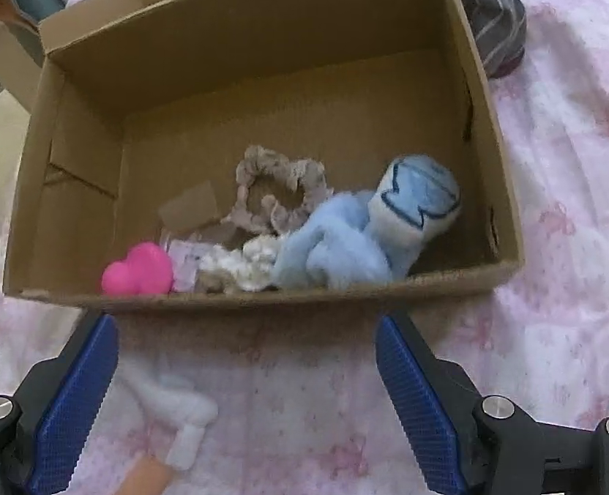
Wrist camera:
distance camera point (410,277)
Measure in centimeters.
Maybe 25.5 cm.
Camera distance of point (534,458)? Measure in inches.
2.5 in or so.
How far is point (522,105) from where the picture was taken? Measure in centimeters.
Estimated at 29.8 cm.
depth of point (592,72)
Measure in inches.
About 10.5 in from the camera.
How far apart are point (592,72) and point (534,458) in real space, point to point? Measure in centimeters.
The distance is about 31.5 cm.
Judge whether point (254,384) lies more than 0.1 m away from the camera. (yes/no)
yes
